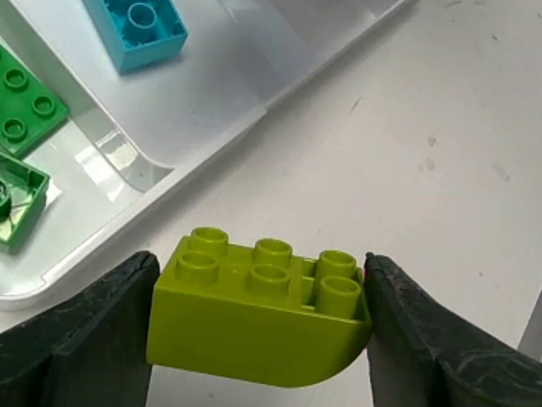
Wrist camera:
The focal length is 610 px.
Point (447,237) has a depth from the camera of 33.8 cm.
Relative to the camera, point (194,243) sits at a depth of 14.3 cm.
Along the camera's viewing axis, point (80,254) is 23.0 cm out.
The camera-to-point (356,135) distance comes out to 33.2 cm.
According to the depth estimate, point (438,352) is 8.5 cm from the camera.
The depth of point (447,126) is 35.9 cm.
